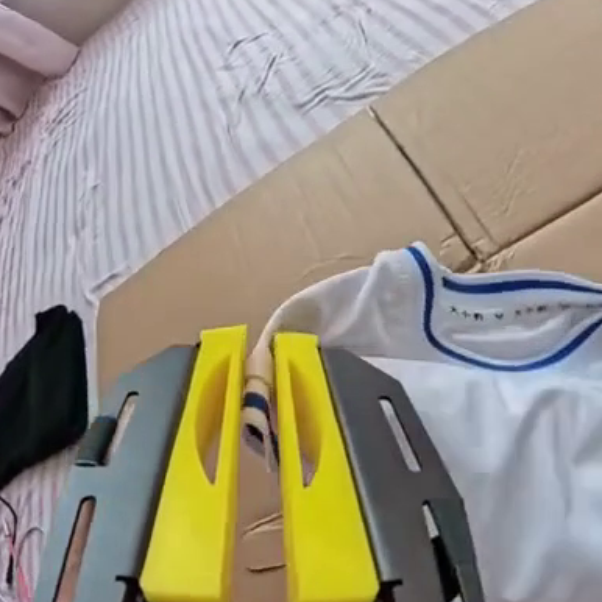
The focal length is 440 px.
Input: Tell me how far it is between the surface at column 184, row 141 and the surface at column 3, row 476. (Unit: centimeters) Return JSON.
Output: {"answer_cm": 61.7}
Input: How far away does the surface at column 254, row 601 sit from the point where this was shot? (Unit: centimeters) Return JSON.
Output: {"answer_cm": 31.5}
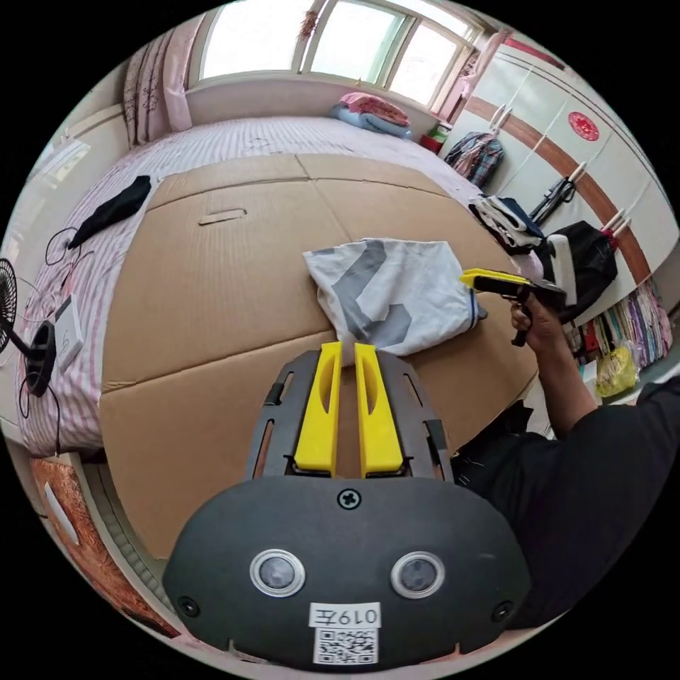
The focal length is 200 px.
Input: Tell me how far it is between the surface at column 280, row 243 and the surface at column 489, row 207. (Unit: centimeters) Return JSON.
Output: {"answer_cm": 84.8}
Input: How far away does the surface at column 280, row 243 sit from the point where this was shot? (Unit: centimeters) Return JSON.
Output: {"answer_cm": 30.7}
